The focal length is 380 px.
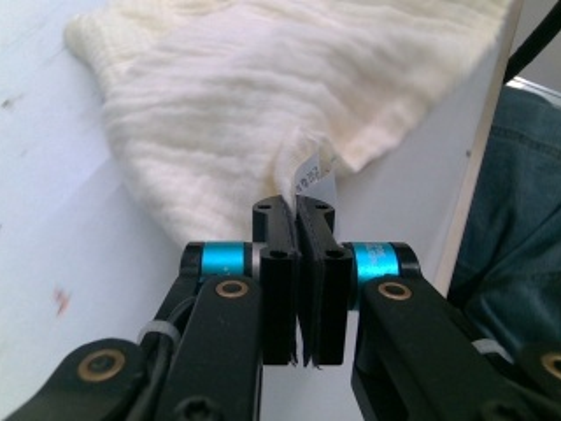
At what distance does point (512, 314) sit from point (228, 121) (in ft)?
0.80

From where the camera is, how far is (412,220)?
0.656 ft

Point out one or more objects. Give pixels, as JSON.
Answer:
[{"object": "small label", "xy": [311, 171]}]

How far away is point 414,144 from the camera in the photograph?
225 millimetres

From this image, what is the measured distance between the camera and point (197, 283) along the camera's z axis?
0.08m

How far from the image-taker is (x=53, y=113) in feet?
0.72

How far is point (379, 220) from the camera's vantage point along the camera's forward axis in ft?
0.65

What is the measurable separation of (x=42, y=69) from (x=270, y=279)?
24.4cm

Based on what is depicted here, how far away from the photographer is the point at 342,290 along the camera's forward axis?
0.08 meters

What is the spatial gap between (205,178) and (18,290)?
101 mm

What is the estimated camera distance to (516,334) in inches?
10.62

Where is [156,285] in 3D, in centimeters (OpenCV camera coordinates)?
(-5.7, 3.4, 17.2)

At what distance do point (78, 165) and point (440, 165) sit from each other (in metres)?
0.20

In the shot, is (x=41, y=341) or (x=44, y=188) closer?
(x=41, y=341)

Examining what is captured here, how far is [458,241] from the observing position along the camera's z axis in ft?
0.66

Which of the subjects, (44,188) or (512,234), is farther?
(512,234)

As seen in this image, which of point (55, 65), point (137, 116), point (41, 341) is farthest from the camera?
point (55, 65)

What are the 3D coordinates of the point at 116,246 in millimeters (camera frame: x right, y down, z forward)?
(-80, 17, 180)
